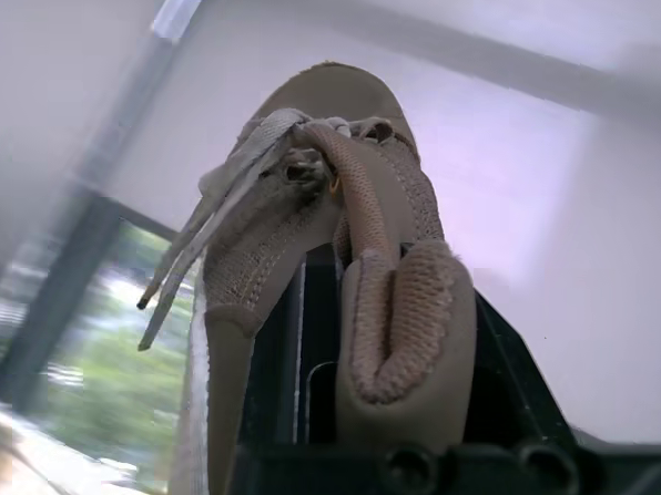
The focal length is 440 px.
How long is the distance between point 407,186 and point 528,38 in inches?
39.66

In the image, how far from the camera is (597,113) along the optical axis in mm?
887

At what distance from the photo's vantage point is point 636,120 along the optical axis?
87.4 centimetres

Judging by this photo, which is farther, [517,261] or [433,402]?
[517,261]

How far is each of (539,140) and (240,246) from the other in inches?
37.23

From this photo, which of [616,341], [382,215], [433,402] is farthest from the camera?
[616,341]

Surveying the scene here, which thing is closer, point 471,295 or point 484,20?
point 471,295

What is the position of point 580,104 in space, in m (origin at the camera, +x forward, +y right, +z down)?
(0.896, 0.523, -0.299)

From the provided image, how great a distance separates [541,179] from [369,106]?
87.8 cm

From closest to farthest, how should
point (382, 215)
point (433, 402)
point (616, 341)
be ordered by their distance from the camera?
point (433, 402), point (382, 215), point (616, 341)

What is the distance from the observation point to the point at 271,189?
0.401ft

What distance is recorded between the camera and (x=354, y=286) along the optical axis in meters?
0.068

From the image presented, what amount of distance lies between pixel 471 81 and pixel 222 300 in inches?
38.81

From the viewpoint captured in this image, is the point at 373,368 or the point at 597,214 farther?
the point at 597,214

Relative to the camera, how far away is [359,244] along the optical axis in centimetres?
7.8

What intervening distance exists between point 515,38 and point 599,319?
2.036 ft

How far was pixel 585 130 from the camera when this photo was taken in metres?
0.890

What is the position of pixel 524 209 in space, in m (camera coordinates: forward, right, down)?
(0.908, 0.407, -0.080)

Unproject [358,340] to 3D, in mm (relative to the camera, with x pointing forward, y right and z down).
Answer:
(63, 4, 14)

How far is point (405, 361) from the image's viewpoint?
0.200ft

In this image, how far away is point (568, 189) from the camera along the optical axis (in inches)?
35.08

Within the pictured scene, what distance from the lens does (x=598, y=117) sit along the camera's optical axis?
88.6cm
